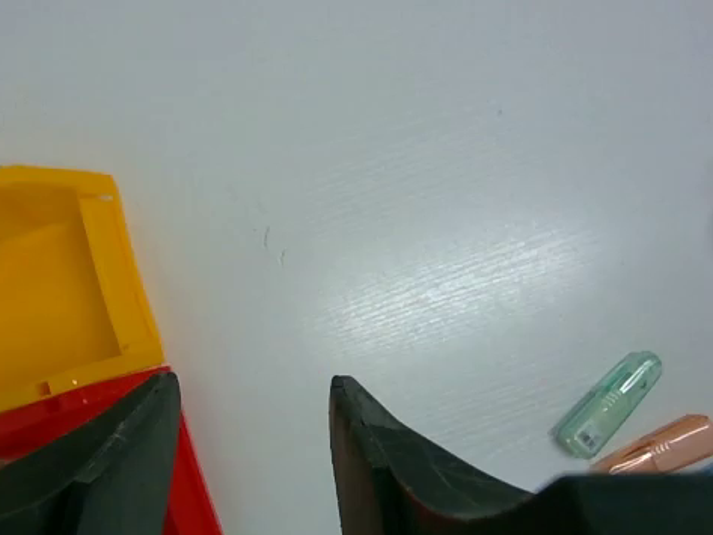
The green capsule at (603, 410): how wide in cm? Format: JSON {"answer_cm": 2.6}
How far is the green capsule at (603, 410) from where the picture was taken in cm? Format: JSON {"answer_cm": 37.3}
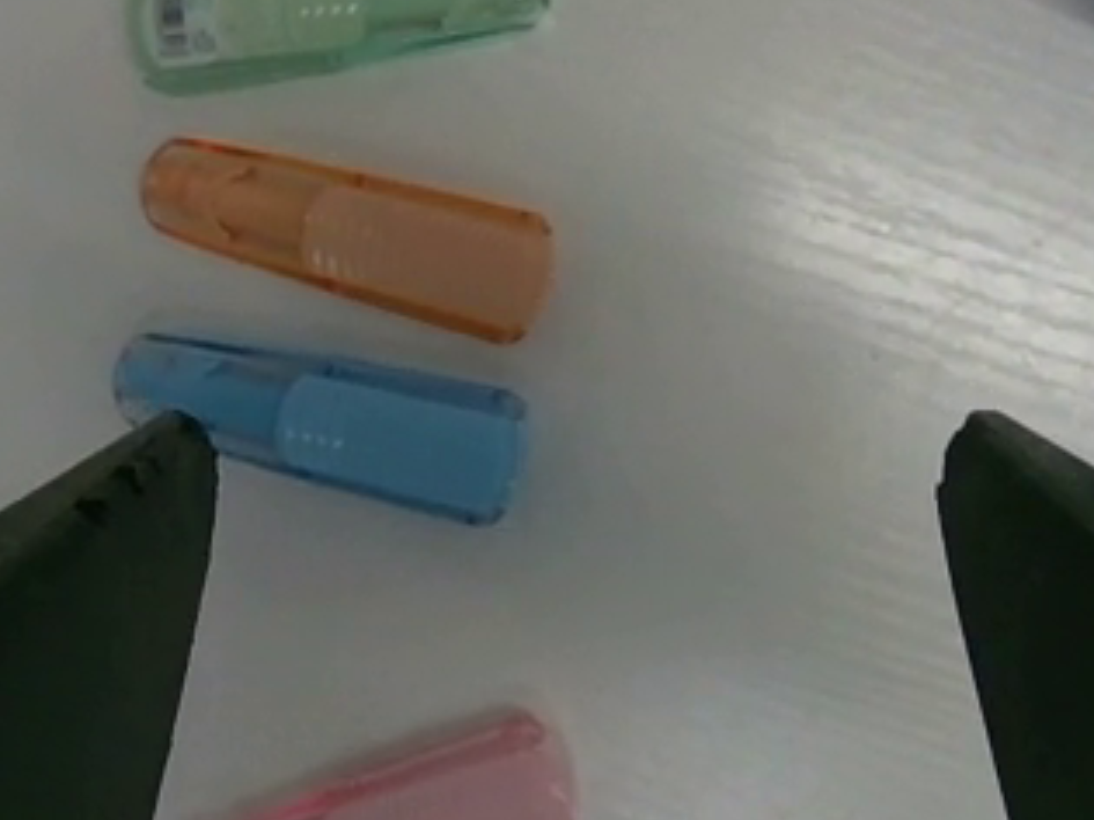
The orange capsule at (449, 258): how wide in cm? Format: JSON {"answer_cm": 2.3}
How far is the orange capsule at (449, 258) from where the picture was taken in cm? Format: JSON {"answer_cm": 26.6}
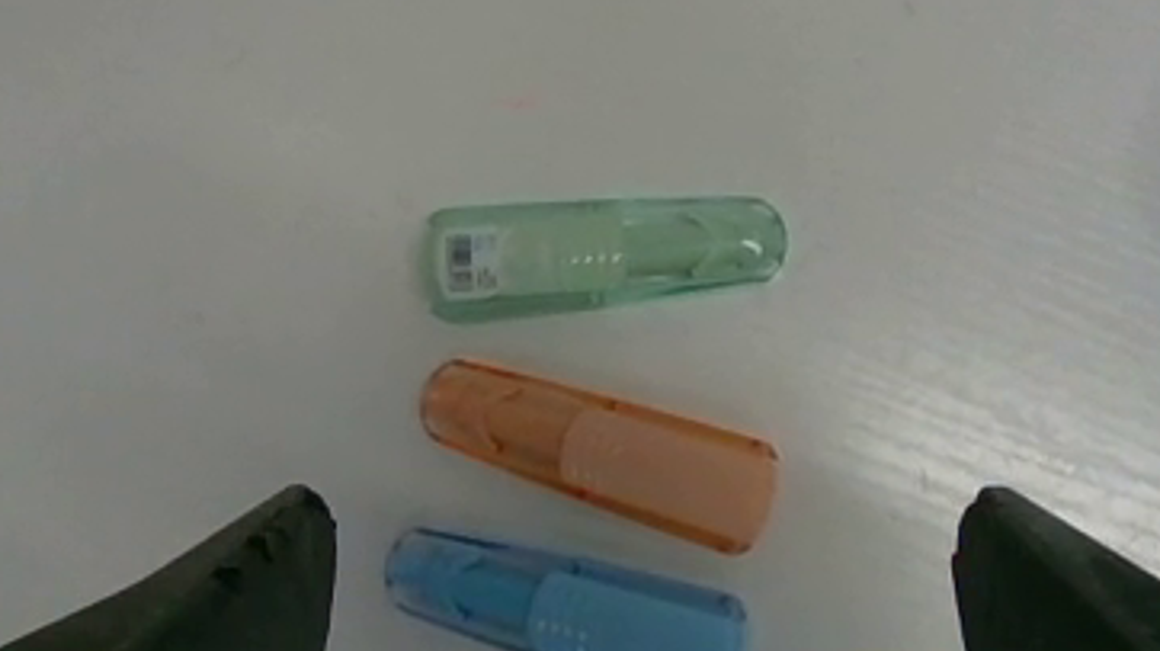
How far is the orange capsule at (696, 482) from where the picture was taken in cm? Format: JSON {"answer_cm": 28.2}
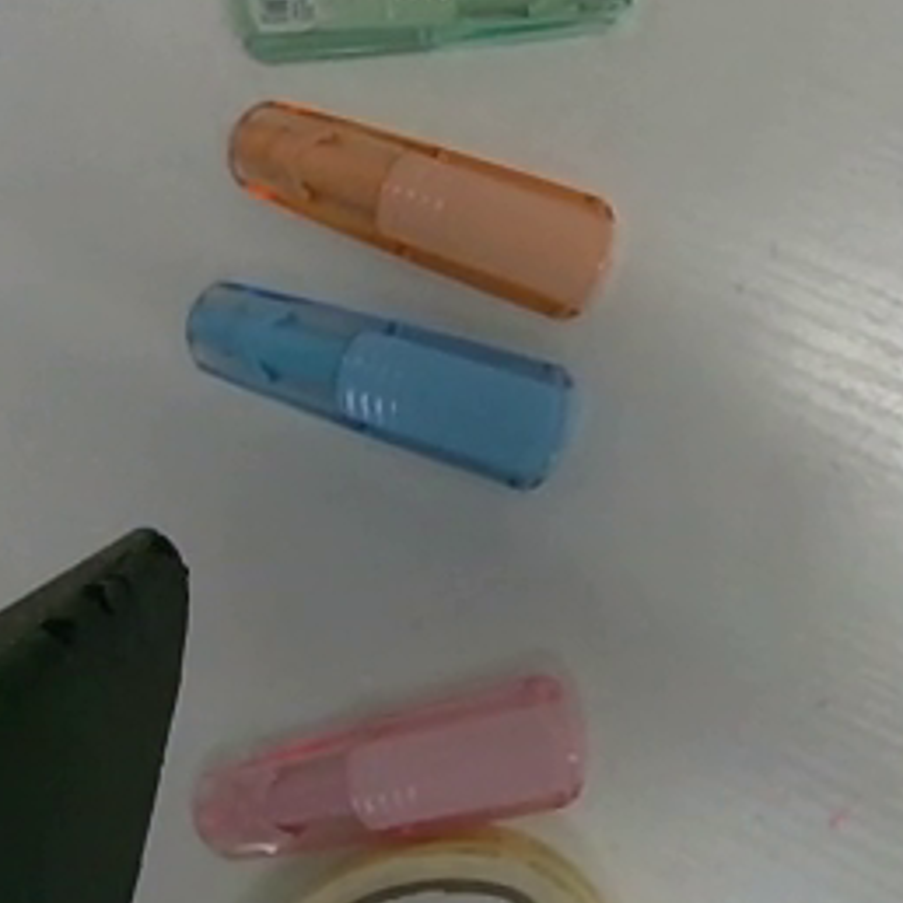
How far is the orange capsule at (523, 236) from where the picture was taken in cm? Format: JSON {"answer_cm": 28.2}
